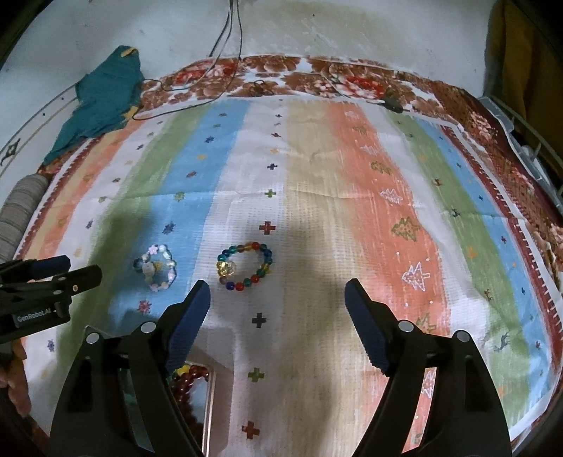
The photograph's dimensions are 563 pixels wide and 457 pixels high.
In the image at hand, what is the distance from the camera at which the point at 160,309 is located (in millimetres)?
208

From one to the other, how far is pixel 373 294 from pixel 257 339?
5.18 inches

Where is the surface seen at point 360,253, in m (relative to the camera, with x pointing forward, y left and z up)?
(0.245, -0.094, -0.029)

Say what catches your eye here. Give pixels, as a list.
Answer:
- pastel bracelet [156, 269]

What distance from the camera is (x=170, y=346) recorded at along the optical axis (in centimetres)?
6.4

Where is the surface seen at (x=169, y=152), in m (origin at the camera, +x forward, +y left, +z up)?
(0.390, 0.232, 0.162)

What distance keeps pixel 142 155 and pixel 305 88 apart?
514 mm

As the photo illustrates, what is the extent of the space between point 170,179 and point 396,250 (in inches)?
14.56

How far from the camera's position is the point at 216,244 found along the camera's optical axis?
0.844 ft

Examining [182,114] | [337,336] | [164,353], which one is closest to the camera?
[164,353]

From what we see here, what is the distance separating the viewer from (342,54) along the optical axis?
2.077 feet

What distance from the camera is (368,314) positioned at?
0.083 meters

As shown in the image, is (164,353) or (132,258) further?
(132,258)

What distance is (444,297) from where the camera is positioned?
0.204 metres

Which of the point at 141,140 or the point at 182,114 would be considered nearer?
the point at 141,140

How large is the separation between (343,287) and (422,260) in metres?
0.120

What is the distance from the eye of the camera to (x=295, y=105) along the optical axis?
50.3 centimetres

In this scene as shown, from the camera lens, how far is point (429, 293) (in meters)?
0.211
